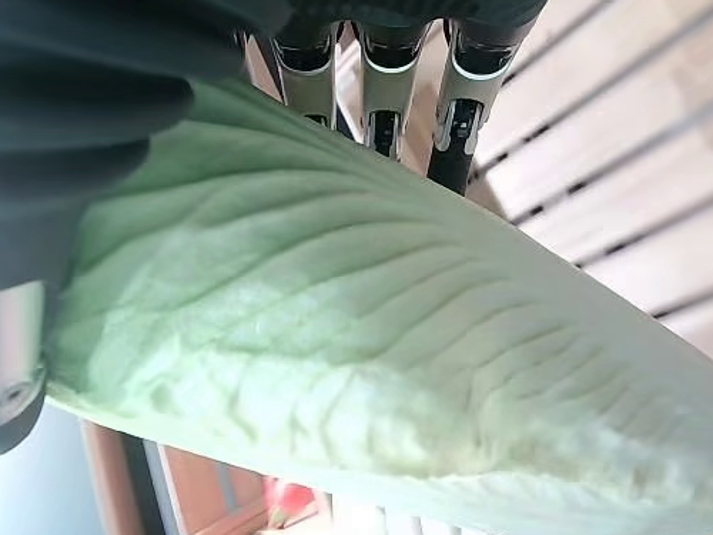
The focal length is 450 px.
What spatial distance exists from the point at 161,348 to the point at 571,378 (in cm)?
8.0

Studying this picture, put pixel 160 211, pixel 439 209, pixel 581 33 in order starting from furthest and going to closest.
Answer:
pixel 581 33
pixel 439 209
pixel 160 211

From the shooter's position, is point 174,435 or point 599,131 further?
point 599,131

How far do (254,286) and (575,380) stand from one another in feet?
0.221

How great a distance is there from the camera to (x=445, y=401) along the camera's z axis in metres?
0.083

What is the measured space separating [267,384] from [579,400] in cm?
6.2

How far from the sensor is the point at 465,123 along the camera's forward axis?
0.129 metres

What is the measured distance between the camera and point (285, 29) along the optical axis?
101 millimetres

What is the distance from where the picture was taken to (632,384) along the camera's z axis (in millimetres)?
95

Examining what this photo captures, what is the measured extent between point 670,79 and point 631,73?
3.7 centimetres

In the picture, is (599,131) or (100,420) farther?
(599,131)

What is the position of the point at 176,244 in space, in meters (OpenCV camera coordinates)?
(-0.031, -0.004, 0.077)

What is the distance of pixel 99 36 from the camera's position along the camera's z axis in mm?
48

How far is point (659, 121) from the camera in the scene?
1.536ft

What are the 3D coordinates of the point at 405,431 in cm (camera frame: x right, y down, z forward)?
(0.9, 3.0, 8.1)

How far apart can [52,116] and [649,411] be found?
0.375ft

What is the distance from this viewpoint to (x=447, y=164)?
0.459ft

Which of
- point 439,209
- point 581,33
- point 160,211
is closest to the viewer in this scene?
point 160,211

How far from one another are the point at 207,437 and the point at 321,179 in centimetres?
5.3

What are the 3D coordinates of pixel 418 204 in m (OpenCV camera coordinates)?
(0.013, -0.013, 0.093)

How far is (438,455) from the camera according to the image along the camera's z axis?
0.082m

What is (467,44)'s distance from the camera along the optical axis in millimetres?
105

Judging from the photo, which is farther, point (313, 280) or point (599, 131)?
point (599, 131)
